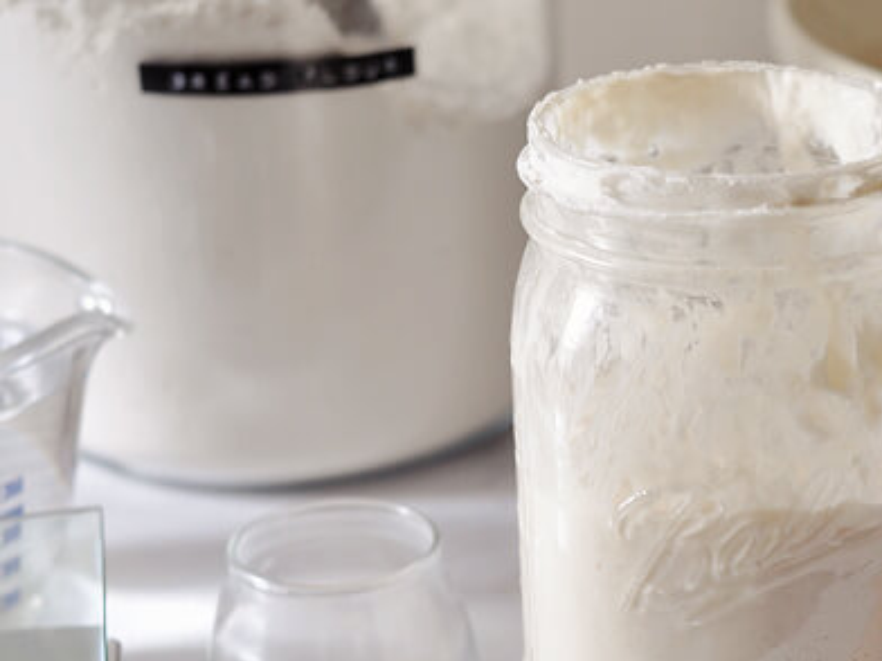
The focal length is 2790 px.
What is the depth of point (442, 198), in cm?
79.8
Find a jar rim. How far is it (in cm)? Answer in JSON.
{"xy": [730, 187], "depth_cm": 57.5}
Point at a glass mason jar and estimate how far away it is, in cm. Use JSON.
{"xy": [730, 482], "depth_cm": 59.6}
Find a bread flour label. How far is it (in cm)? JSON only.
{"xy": [275, 75], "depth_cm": 74.8}
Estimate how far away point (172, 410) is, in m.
0.80
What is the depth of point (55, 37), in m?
0.74
